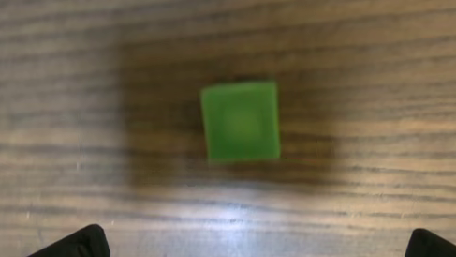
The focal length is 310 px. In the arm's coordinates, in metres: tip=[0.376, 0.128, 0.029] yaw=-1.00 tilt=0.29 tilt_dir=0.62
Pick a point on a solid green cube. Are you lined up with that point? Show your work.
Solid green cube: at (239, 103)
Spot straight below the gripper: (258, 194)
Error right in the image ~ -0.007 m
Error up in the image ~ 0.044 m
Image right, in the arm's axes = (cos(yaw), sin(yaw)) = (cos(-1.00), sin(-1.00)) = (0.540, -0.841)
Image up, in the arm's axes = (-sin(yaw), cos(yaw)) = (0.841, 0.540)
Move = error right * image right + error up * image up = -0.007 * (0.540, -0.841) + 0.044 * (0.841, 0.540) = (0.033, 0.030) m
Target = tip + move = (0.376, 0.128) + (0.033, 0.030) = (0.409, 0.158) m
Distance to move = sqrt(0.033**2 + 0.030**2) = 0.045 m
Lined up (within 0.02 m)? 0.045 >= 0.02, so no
